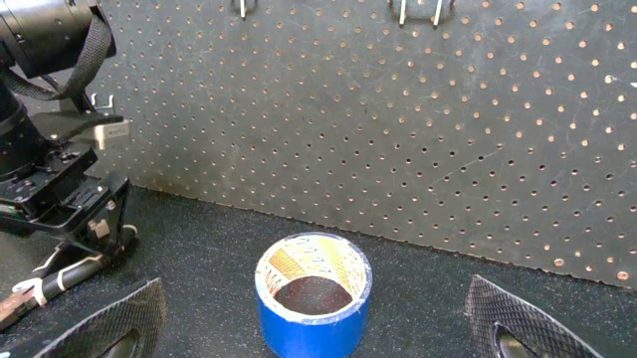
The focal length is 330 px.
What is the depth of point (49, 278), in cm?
27.6
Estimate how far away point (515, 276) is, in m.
0.317
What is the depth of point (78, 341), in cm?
6.4
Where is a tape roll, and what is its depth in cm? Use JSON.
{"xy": [313, 274], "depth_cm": 29.1}
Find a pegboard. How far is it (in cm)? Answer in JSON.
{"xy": [439, 137], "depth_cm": 31.2}
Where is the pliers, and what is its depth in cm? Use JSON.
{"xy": [72, 264], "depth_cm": 31.2}
